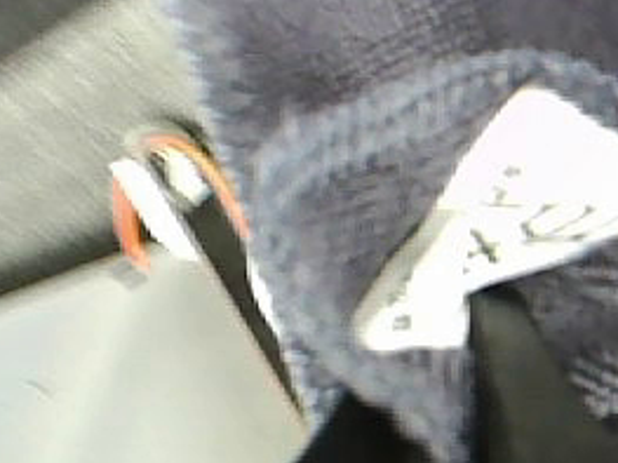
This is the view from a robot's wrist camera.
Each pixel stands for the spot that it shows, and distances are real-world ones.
Determine the distance from the spot at (384, 313) to the spot at (66, 316).
Answer: 19.1 centimeters
what depth is the spot at (384, 313) at
Answer: 10.6 centimeters
The spot at (3, 177) and the spot at (447, 372): which one is nearer to the camera?
Answer: the spot at (447, 372)
Please tell me the depth of the spot at (191, 144) as seen from the camera.
Answer: 25.7 centimeters
Looking at this photo, what's the depth of the spot at (66, 316)?
Answer: 28.6 centimeters
